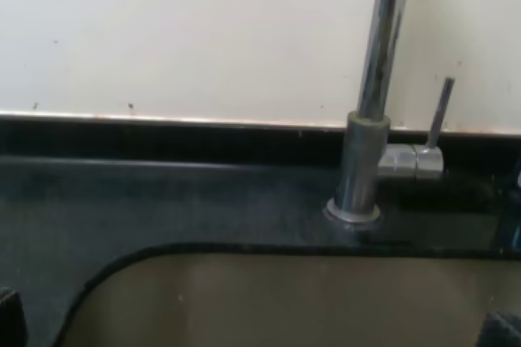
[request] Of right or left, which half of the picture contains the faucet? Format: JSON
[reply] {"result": "right"}
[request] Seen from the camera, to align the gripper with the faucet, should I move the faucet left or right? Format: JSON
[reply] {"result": "left"}
